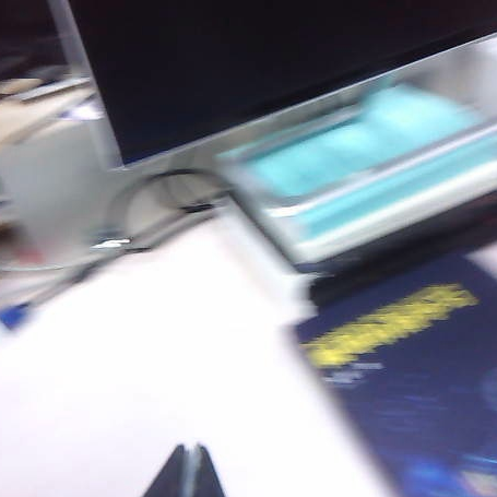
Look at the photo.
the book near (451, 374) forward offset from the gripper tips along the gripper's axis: 24 cm
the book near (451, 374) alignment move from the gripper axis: right: 18 cm and down: 19 cm
